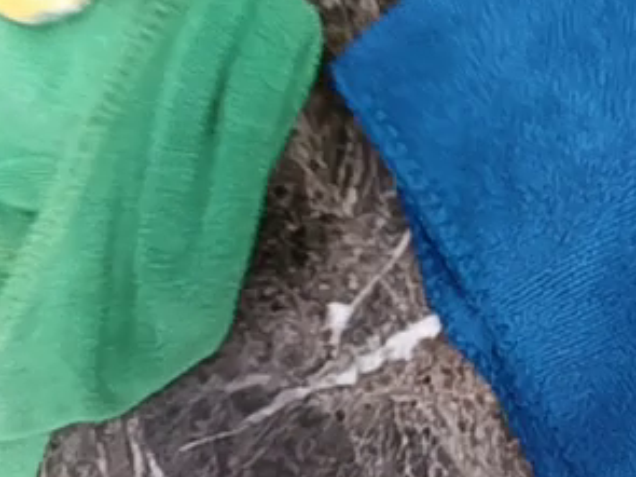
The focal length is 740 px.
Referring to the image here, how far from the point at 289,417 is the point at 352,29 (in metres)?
0.107

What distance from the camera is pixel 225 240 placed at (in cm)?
18.0

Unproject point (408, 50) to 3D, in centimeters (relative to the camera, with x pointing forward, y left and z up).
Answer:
(15.9, -2.0, 4.1)

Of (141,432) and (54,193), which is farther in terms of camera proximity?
(141,432)

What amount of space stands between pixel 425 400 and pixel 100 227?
0.093m

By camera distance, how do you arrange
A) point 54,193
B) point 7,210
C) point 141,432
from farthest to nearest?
point 141,432
point 7,210
point 54,193

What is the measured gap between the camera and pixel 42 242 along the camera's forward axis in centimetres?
18.1

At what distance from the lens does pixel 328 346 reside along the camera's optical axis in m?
0.196

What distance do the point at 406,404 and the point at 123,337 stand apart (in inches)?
3.08

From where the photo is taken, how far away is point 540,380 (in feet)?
0.512

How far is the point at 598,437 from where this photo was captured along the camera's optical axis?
0.151 metres

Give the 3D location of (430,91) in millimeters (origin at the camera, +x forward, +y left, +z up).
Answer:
(158, -24, 32)

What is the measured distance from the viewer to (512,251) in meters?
0.155

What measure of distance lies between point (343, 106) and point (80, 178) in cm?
6.9

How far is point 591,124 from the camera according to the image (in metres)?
0.141

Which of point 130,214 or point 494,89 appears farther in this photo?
point 130,214

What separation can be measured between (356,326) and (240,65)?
0.236 feet

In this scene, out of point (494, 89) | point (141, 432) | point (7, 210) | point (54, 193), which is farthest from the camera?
point (141, 432)

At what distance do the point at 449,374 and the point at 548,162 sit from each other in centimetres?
6.0

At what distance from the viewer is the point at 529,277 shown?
153 millimetres

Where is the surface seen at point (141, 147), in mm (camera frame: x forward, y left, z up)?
(182, 45, 22)

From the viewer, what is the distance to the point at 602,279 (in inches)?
5.71

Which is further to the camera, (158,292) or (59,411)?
(59,411)
